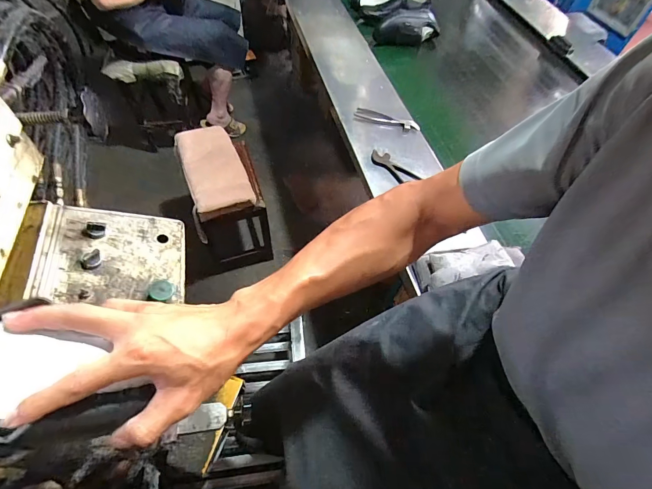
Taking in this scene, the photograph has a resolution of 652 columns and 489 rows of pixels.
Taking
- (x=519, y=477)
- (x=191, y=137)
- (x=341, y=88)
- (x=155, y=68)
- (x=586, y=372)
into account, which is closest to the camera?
(x=586, y=372)

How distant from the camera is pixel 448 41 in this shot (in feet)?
4.411

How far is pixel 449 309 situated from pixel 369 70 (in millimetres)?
935

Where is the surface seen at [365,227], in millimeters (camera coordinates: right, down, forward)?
(41, -18, 357)

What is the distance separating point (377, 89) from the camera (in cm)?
114.7

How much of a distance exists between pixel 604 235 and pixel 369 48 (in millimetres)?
1286

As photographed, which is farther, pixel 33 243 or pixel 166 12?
pixel 166 12

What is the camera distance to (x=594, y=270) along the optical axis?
25.7 cm

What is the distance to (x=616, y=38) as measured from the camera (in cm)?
204.5

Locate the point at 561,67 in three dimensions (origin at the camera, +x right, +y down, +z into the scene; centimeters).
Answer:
(93.1, -69.8, 134.3)

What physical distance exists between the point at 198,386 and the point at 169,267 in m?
0.435

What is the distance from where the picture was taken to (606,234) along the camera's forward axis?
0.796 feet

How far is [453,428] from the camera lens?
0.492 metres

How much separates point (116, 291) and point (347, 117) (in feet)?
2.575

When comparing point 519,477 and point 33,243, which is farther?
point 33,243

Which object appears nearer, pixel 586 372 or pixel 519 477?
pixel 586 372

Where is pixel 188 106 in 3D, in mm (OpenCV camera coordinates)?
(-742, -742, 1828)

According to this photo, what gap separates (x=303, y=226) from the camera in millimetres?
1625

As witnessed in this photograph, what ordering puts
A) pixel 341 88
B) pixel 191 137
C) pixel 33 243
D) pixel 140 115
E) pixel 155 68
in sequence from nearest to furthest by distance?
pixel 33 243, pixel 341 88, pixel 191 137, pixel 155 68, pixel 140 115

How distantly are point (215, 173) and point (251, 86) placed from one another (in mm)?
1108

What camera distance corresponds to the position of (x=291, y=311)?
315mm

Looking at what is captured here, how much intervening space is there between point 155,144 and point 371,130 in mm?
1388

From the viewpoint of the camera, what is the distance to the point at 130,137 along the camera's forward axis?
1808 millimetres
